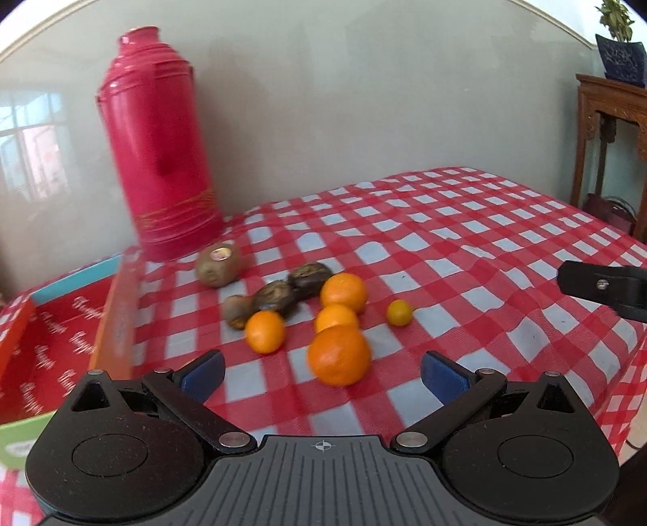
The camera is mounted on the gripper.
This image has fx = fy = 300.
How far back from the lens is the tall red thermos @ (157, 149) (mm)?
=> 322 mm
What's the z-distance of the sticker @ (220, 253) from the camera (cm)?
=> 31.1 cm
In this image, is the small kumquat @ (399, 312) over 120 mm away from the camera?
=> yes
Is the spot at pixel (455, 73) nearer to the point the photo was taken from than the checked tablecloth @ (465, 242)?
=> no
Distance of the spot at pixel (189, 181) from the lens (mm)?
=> 378 mm
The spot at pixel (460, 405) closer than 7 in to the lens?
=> yes
